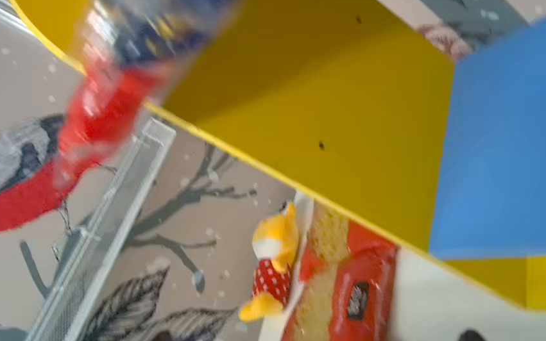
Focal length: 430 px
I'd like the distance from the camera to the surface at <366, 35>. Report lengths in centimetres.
38.7 cm
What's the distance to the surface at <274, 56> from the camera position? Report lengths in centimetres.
33.8 cm
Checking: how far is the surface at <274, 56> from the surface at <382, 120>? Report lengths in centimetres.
11.2 cm
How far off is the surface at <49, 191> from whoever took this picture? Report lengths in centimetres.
84.6 cm
